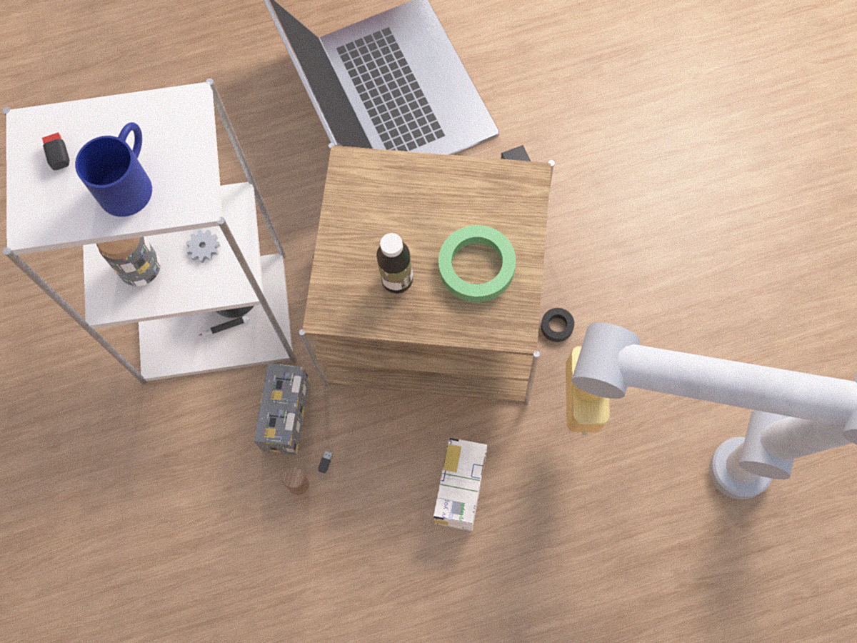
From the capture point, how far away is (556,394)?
177.3 centimetres

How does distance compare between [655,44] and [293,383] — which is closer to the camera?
[293,383]

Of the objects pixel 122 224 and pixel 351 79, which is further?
pixel 351 79

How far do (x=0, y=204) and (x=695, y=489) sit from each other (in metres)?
1.344

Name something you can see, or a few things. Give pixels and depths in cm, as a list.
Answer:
- box (282, 409): 170.2 cm

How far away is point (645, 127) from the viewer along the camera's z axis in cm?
193.7

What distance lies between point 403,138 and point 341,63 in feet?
0.665

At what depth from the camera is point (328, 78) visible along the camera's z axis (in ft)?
6.249

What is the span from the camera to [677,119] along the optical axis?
194.1 centimetres

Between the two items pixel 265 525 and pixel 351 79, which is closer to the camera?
pixel 265 525

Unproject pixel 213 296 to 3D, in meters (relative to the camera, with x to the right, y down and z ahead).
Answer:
(-0.318, -0.037, 1.539)

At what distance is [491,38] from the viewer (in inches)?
79.25

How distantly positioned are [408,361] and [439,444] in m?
0.181

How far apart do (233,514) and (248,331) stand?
31.6 centimetres

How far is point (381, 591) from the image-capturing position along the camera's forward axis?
1675mm

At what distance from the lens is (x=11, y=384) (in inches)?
71.36

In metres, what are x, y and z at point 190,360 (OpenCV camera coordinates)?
(-0.411, 0.067, 1.801)

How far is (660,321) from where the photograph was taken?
1810mm
